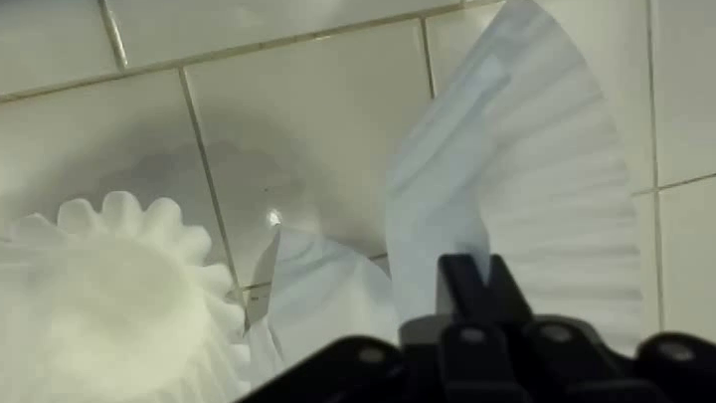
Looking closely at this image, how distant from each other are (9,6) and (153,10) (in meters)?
0.059

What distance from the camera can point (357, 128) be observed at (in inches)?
13.89

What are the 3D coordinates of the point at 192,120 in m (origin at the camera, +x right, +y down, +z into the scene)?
(-0.076, -0.037, 0.335)

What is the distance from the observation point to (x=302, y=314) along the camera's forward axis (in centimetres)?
35.4

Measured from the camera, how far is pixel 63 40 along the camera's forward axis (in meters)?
0.312

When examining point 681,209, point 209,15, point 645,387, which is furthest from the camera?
point 681,209

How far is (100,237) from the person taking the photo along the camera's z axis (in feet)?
1.087

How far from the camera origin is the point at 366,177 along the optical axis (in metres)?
0.362

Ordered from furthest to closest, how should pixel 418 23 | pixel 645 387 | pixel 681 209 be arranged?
pixel 681 209 → pixel 418 23 → pixel 645 387

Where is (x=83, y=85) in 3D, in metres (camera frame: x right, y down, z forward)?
(-0.121, -0.051, 0.320)

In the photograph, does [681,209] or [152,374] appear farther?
[681,209]

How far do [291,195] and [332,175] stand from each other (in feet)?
0.073

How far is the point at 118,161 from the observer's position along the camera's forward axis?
33.4cm

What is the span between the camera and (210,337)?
1.142ft

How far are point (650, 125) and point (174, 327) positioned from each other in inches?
10.42

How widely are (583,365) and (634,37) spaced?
28.7cm

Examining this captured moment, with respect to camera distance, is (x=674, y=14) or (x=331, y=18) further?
(x=674, y=14)

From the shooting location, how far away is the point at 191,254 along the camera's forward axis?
311 millimetres

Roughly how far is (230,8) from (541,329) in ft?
0.781

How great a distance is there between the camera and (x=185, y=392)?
358 millimetres

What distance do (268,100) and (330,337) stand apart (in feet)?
0.410

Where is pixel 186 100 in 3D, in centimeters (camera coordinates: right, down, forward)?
(-7.8, -4.6, 33.2)
